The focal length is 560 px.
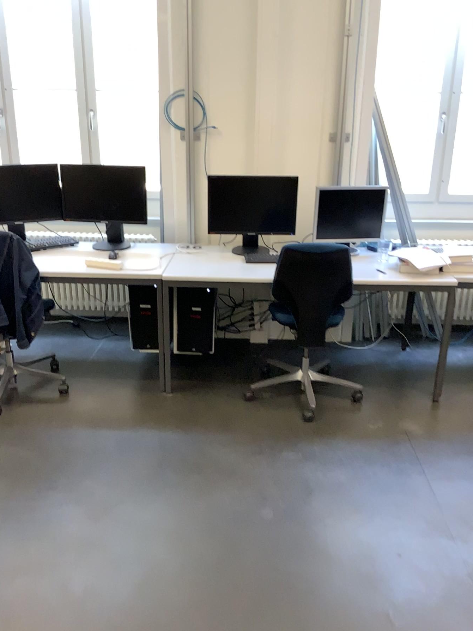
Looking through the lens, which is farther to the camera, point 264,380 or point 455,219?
point 455,219

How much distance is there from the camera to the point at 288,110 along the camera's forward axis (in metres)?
3.62

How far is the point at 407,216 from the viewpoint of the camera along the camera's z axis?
405cm

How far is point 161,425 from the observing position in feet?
9.78

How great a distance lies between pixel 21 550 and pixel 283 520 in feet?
3.32

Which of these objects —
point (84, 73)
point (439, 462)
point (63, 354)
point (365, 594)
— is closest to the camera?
point (365, 594)

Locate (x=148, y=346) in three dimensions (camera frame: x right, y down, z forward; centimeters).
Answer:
(-56, 20, 361)

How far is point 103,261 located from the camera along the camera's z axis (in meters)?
3.34

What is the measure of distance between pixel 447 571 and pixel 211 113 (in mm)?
2917

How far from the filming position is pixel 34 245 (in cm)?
365

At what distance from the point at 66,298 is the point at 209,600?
3103 millimetres

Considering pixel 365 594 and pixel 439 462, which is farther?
pixel 439 462

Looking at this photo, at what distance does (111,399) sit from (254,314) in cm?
127

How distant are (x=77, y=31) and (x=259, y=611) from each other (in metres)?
3.94

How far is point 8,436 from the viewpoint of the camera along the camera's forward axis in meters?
2.86

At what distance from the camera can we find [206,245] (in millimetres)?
3810

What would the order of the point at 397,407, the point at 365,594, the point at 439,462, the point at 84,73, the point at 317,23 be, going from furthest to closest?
the point at 84,73 > the point at 317,23 > the point at 397,407 > the point at 439,462 > the point at 365,594

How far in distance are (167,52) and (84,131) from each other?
1040 mm

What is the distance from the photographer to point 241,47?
11.6 feet

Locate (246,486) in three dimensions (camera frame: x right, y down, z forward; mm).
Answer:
(44, 756, 2493)

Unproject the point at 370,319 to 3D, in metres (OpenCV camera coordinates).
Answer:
(0.99, 0.03, 4.15)

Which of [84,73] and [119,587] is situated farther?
[84,73]

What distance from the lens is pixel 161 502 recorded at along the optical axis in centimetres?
238
